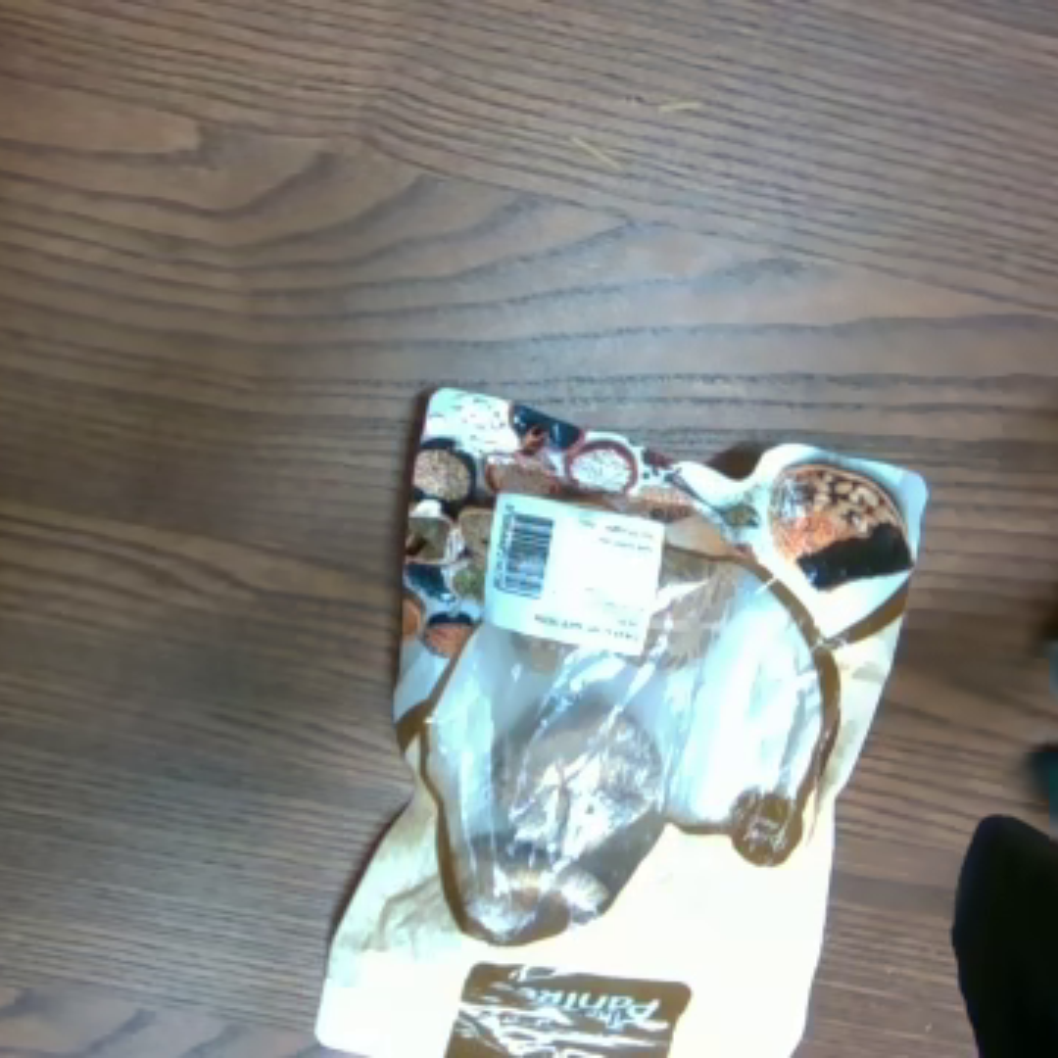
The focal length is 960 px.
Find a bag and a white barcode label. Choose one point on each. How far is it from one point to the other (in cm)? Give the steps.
Bag: at (656, 601), depth ≈ 28.8 cm
White barcode label: at (571, 586), depth ≈ 28.6 cm
Difference in the image plane ≈ 2.6 cm
Depth difference = 28.8 - 28.6 = 0.2 cm
Total distance = √(difference in the image plane² + depth difference²) = √(2.6² + 0.2²) = 2.6 cm
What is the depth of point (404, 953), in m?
0.320
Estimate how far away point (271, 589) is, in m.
0.303
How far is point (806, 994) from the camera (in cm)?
32.7
